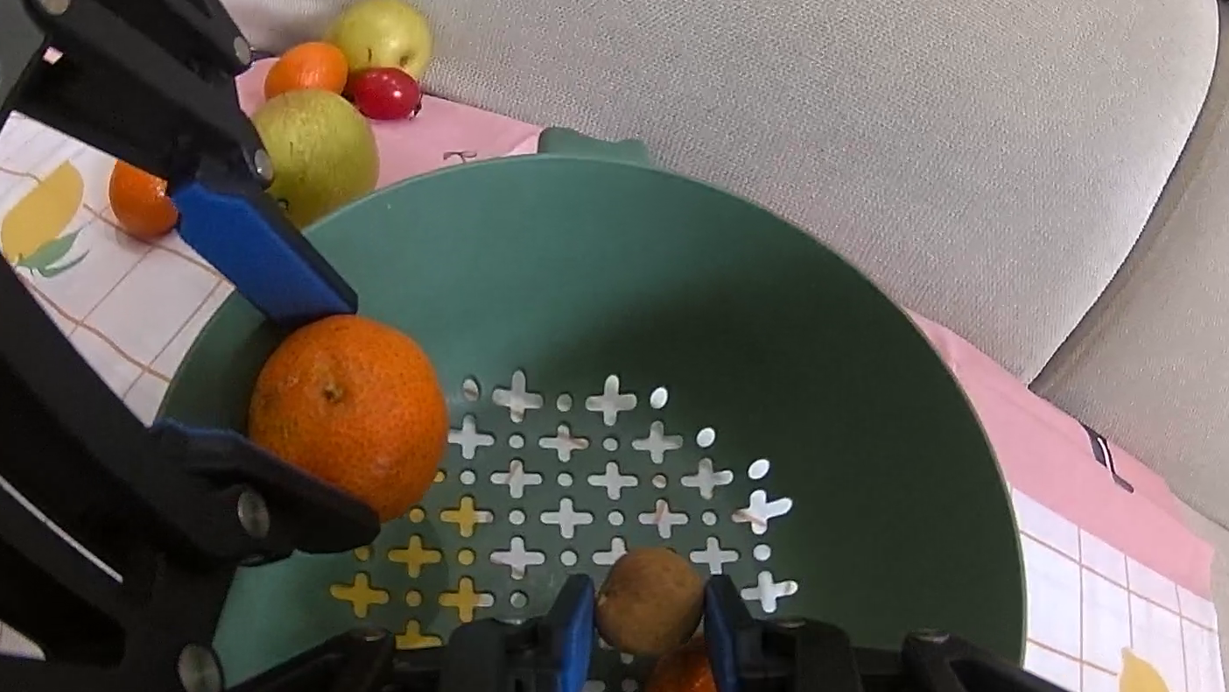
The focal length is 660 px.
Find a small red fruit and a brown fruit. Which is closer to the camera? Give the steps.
Small red fruit: at (386, 93), depth ≈ 28.6 cm
Brown fruit: at (653, 590), depth ≈ 13.7 cm
Compare the depths: 13.7 < 28.6
Closer to the camera: brown fruit
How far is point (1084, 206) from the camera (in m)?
0.29
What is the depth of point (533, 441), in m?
0.22
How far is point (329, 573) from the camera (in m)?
0.17
